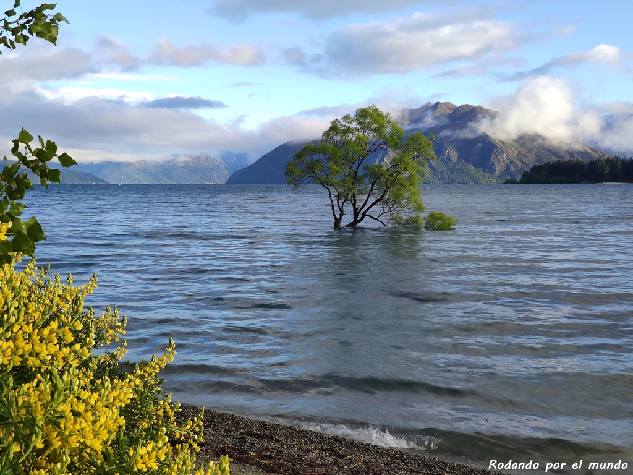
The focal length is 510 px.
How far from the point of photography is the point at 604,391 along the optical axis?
36.9 feet

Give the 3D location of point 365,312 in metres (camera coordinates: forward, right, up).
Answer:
(18.12, 1.74, -2.66)

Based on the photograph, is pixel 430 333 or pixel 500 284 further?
pixel 500 284

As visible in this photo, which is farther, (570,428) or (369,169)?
(369,169)

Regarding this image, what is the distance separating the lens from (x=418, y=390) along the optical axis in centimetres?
1102

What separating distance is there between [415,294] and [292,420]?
12.6 meters

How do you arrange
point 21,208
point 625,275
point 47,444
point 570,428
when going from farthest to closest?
point 625,275
point 570,428
point 21,208
point 47,444

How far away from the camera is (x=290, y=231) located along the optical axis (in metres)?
49.7

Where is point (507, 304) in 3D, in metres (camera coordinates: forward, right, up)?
(19.05, 7.10, -2.50)

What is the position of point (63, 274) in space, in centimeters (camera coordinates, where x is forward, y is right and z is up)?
(2455, -1211, -179)

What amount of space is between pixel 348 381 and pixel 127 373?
7.47 metres

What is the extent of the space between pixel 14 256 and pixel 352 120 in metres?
42.3

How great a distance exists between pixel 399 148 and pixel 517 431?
36860 mm

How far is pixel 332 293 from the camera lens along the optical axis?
21469 millimetres

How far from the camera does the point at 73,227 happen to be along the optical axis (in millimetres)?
51000

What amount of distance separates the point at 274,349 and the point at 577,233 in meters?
40.1

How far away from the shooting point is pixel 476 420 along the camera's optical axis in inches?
377

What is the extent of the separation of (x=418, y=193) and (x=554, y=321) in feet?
95.8

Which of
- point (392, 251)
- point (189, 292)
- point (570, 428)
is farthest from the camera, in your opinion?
point (392, 251)

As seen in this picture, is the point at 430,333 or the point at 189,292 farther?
the point at 189,292

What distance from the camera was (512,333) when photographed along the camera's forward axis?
15352 millimetres

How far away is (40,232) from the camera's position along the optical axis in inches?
117

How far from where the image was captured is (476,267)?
27625 millimetres
